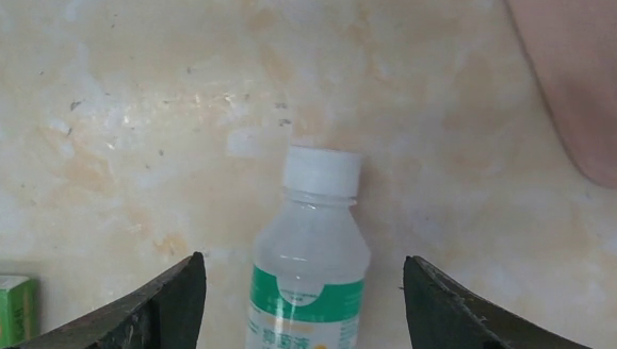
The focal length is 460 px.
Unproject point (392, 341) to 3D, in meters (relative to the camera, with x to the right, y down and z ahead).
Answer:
(0.039, 0.076, 0.205)

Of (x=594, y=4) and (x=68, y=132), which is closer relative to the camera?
(x=594, y=4)

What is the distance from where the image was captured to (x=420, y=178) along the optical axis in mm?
199

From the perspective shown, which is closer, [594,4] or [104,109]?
[594,4]

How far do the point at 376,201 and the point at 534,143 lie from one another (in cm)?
7.2

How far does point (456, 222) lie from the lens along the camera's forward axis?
201 millimetres

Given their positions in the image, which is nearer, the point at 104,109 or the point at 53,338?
the point at 53,338

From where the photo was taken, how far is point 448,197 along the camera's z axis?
20.0 cm

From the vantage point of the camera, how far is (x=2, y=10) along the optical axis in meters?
0.192

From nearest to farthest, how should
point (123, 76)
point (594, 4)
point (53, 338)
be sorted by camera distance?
1. point (53, 338)
2. point (594, 4)
3. point (123, 76)

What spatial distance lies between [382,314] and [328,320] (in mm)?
53

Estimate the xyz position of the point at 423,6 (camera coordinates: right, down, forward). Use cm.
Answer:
(4.7, -6.8, 19.3)

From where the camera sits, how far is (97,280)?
0.202 meters

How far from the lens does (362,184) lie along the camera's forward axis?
0.653 ft

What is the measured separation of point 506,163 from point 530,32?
0.053 metres

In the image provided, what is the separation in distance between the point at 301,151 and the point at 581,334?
15.9cm

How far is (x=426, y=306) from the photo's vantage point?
11.6 cm

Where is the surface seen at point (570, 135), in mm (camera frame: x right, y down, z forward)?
(107, -16, 186)

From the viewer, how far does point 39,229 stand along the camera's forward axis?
7.89 inches

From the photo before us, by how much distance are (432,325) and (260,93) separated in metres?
0.121

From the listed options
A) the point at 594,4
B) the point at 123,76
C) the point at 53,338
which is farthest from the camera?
the point at 123,76

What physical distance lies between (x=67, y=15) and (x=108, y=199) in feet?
0.252

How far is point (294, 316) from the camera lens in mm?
158
